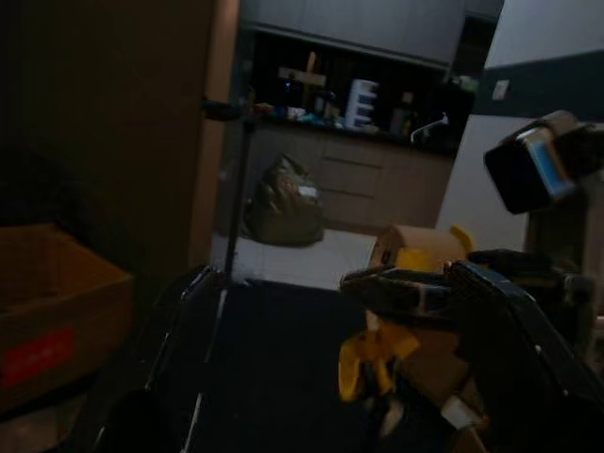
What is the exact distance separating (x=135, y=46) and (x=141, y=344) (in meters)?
0.937

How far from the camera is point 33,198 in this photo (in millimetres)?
834

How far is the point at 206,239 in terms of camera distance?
95.6 centimetres

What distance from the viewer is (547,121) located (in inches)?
6.94

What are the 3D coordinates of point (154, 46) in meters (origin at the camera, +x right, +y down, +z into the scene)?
(-0.330, -0.386, 0.842)

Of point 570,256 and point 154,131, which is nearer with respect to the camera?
point 570,256

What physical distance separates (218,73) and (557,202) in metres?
0.822

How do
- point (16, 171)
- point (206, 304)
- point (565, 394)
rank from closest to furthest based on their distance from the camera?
point (565, 394), point (206, 304), point (16, 171)

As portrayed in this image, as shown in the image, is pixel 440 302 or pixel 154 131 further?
pixel 154 131

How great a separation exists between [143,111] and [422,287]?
2.884 ft

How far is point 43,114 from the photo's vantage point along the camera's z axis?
0.873m

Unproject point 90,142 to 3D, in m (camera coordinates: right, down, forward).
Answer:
(-0.497, -0.184, 0.887)

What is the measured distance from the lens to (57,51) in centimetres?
84.5

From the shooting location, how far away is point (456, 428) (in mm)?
1152

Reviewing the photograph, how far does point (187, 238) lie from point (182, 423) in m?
0.913

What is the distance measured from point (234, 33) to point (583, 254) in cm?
84.8

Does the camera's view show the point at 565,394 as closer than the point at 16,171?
Yes

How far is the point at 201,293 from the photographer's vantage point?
0.089 m

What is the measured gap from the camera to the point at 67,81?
0.857m

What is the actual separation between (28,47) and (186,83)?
348mm

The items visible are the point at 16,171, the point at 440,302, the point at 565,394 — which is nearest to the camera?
the point at 565,394

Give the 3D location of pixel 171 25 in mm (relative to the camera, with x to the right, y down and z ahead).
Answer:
(-290, -429, 833)

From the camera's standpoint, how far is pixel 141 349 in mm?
71
